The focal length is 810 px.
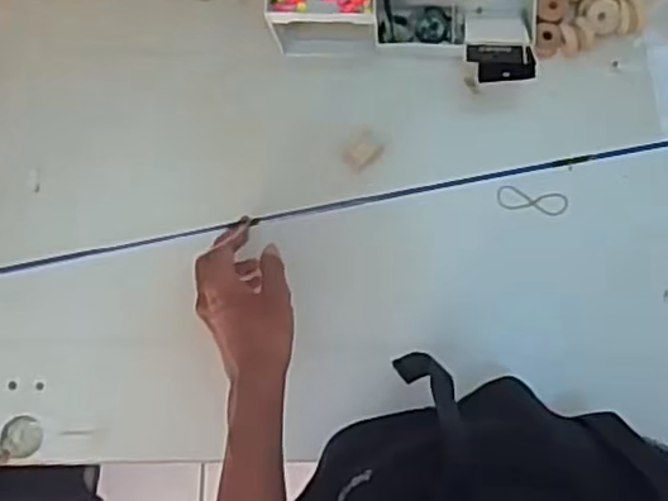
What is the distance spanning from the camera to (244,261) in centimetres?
70.4

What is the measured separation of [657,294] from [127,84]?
1.669 ft

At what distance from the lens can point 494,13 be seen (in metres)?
0.722

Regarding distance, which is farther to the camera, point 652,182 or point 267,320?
point 652,182

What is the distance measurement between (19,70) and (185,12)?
154mm

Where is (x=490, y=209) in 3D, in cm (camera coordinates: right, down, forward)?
(14.1, -3.7, 71.1)

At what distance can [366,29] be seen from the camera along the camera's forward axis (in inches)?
27.90

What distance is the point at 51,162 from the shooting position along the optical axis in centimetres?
74.8

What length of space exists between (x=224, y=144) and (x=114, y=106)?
4.05 inches

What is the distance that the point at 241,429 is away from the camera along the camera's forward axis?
1.861 feet

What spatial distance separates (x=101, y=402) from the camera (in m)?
0.730

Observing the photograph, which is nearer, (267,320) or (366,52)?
(267,320)

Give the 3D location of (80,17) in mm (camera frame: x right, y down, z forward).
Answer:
(-225, -212, 751)

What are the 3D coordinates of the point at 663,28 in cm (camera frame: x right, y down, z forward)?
(30.3, -20.4, 70.2)

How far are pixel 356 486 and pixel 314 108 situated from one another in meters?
0.354

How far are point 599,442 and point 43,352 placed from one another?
1.543 feet

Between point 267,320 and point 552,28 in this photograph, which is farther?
point 552,28

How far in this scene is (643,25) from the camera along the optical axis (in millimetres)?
710

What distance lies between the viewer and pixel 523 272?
0.715 metres

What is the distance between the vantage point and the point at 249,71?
2.421 ft

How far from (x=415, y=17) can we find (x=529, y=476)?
1.402ft
